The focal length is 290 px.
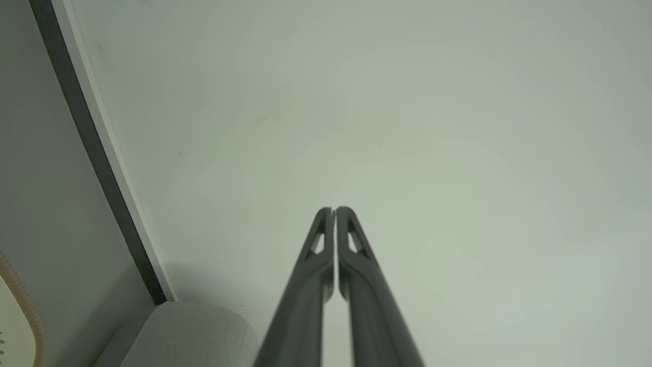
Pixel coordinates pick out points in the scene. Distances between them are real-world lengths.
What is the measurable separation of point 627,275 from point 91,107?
1361 millimetres

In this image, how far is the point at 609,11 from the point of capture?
1.496 ft

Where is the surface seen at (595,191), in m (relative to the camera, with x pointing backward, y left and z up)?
(-0.613, -0.607, -0.017)

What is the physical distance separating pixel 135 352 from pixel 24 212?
33.2cm

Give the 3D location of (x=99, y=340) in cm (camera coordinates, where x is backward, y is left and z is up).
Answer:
(-60.7, 51.1, -35.3)

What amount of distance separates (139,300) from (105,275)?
15.7cm

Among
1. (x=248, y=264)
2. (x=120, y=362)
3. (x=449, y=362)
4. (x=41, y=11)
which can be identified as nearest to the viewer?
(x=41, y=11)

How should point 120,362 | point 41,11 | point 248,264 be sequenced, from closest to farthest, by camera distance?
point 41,11 → point 120,362 → point 248,264

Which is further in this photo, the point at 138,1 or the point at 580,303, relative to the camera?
the point at 580,303

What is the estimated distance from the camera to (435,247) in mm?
710

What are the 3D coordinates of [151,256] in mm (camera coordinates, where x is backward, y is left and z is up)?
(-720, 450, -188)

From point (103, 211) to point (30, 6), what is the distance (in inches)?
15.95

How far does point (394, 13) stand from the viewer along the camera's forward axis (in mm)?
473

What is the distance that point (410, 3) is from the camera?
1.528 ft

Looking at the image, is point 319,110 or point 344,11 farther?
point 319,110

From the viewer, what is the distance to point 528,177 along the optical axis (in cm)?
60.7

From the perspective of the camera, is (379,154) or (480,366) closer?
(379,154)

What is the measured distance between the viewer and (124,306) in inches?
27.37

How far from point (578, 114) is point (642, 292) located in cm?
65.7

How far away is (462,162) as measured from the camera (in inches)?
23.59

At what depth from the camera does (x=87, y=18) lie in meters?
0.474

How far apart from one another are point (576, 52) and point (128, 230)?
101.7cm

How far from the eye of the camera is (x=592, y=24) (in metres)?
0.468
